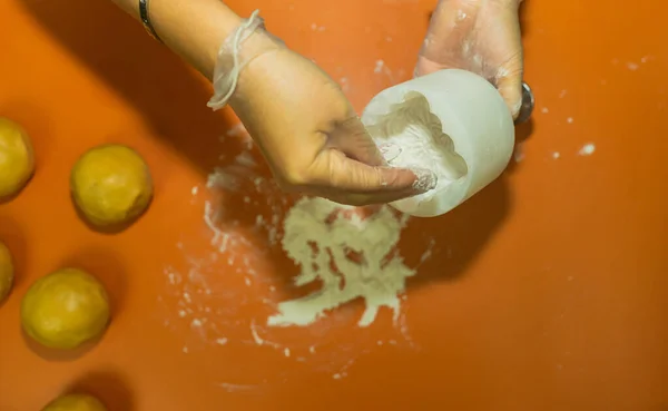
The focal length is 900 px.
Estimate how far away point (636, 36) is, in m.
0.65
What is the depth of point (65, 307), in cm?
60.1
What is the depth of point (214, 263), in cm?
64.7
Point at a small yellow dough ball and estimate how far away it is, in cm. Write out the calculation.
Pixel: (65, 309)
Endpoints: (21, 321), (107, 297)
Apparent span = sqrt((107 - 21)^2 + (321 - 297)^2) = 89 px
Real span: about 6.0 cm
Distance from the camera = focal length * real span / apparent span = 900 * 6.0 / 89 = 60.7 cm
